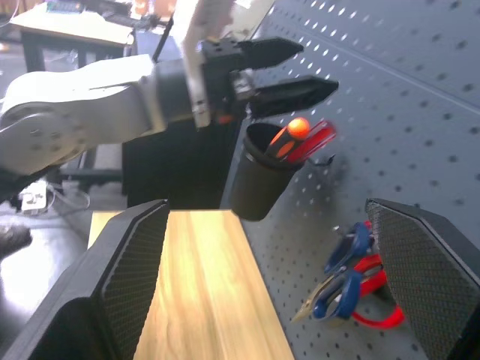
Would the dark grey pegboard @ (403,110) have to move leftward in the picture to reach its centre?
yes
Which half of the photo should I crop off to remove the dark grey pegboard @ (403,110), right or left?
right
